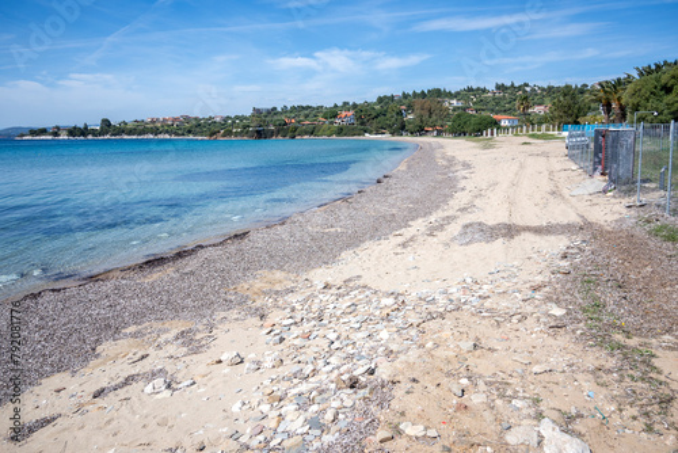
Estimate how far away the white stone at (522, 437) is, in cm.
395.4
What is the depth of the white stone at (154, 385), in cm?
621.5
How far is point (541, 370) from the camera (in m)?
4.957
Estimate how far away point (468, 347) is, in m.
5.645
